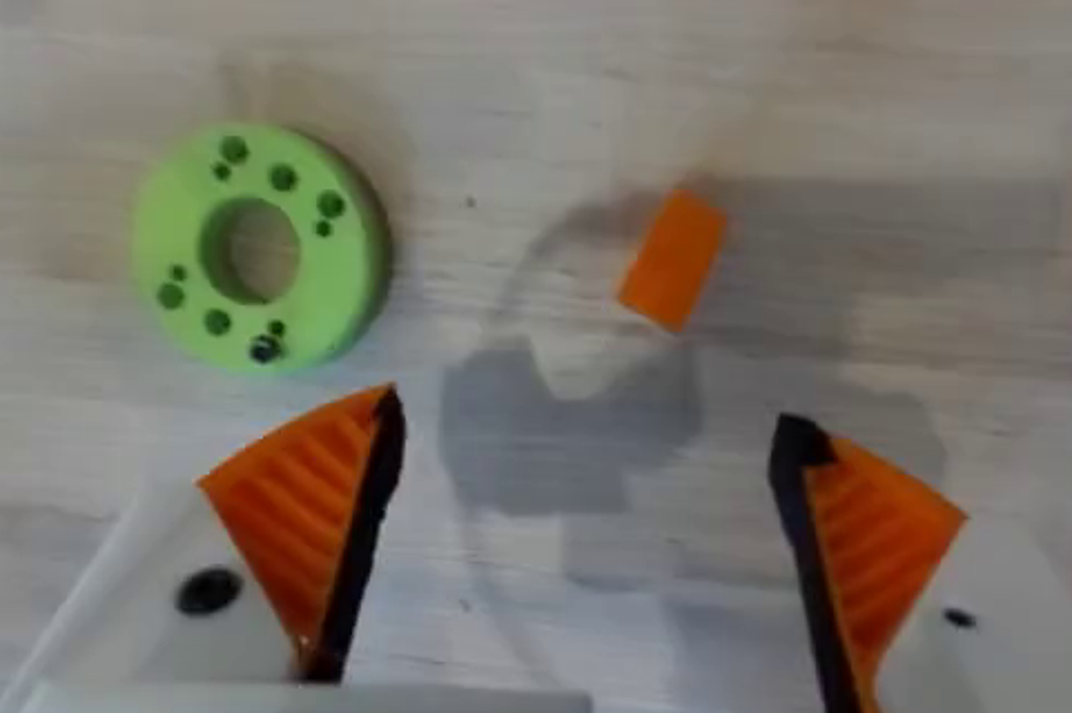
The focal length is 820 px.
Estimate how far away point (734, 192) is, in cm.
29.4
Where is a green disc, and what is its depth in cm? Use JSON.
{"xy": [246, 163], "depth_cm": 28.4}
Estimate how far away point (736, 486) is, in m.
0.31
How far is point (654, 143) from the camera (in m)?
0.29
